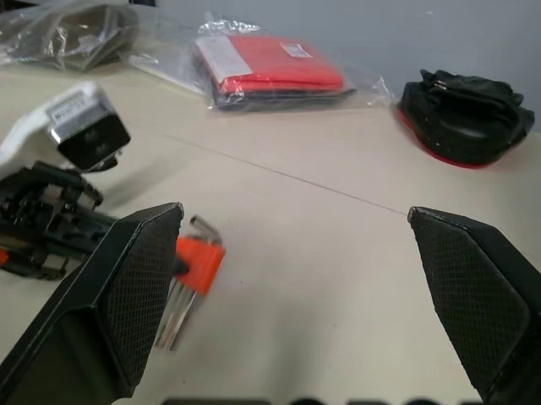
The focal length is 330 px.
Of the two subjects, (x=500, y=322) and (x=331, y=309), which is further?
(x=331, y=309)

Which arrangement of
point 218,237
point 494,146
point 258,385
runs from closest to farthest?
1. point 258,385
2. point 218,237
3. point 494,146

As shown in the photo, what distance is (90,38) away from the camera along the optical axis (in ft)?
1.705

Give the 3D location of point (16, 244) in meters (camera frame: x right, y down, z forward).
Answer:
(-0.138, 0.023, 0.182)

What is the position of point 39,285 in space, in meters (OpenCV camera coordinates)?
(-0.156, 0.057, 0.227)

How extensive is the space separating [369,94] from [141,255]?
0.580m

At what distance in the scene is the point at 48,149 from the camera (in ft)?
0.611

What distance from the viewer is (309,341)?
0.706 feet

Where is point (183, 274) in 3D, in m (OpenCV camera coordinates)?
(-0.045, 0.039, 0.180)

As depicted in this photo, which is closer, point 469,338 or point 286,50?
point 469,338

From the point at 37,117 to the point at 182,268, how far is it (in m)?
0.114

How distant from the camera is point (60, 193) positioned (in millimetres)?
193

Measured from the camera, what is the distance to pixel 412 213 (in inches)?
4.09

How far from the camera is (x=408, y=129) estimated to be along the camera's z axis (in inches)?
20.00

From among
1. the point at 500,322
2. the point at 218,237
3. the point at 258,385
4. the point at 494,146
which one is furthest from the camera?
the point at 494,146

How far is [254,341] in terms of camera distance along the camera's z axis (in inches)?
8.34

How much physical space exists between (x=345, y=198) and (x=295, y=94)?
0.231 metres

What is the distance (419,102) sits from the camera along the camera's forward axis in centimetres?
45.5

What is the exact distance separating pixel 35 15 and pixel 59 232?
495 mm

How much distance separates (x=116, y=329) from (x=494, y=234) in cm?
8.1

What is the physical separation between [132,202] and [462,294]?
0.291 meters

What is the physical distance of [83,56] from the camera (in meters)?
0.506

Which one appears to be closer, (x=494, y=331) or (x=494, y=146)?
(x=494, y=331)
